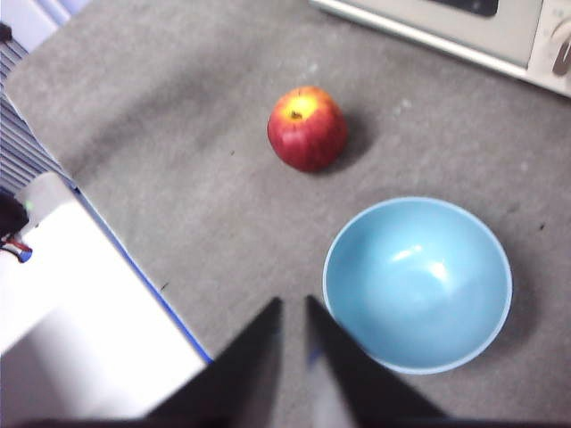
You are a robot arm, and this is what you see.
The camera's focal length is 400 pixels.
The distance from the camera to the apple near (306,124) is 35.1 centimetres.
From the image, the width of the apple near (306,124) is estimated at 7.5 centimetres.
Between the thin blue strip near (90,209) and the bowl near (417,275), the lens is nearest to the bowl.
